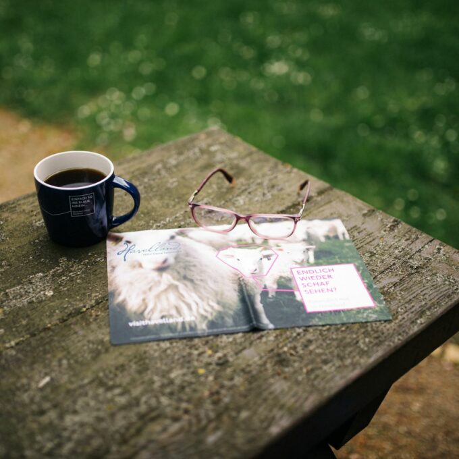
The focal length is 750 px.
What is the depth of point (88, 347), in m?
0.714
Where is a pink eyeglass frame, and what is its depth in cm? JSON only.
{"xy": [248, 216], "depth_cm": 85.4}
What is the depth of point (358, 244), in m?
0.848
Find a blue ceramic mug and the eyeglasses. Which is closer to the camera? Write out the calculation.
Blue ceramic mug: at (81, 201), depth ≈ 79.1 cm
Eyeglasses: at (253, 220), depth ≈ 88.2 cm
Compare the depths: 79.1 < 88.2
Closer: blue ceramic mug
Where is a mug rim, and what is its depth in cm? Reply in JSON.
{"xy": [73, 187], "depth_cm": 82.5}
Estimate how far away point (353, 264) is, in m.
0.813
